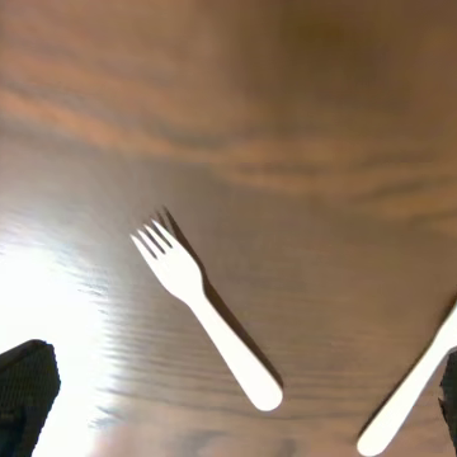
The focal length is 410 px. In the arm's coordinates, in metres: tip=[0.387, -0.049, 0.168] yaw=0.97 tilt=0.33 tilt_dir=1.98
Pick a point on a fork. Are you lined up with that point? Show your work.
Fork: pixel (172, 264)
Going straight down, the gripper lands at: (197, 239)
Offset right in the picture: about -0.017 m
Offset up in the picture: about -0.016 m
Picture right, in the arm's axes = (cos(yaw), sin(yaw)) = (cos(0.97), sin(0.97)) = (0.565, 0.825)
Picture up, in the arm's axes = (-sin(yaw), cos(yaw)) = (-0.825, 0.565)
Move = offset right * picture right + offset up * picture up = -0.017 * (0.565, 0.825) + (-0.016) * (-0.825, 0.565) = (0.004, -0.023) m
Target = tip + move = (0.387, -0.049) + (0.004, -0.023) = (0.391, -0.072) m
Length of the move = sqrt(0.004^2 + (-0.023)^2) = 0.023 m
Lined up (within 0.02 m)? 0.023 >= 0.02, so no
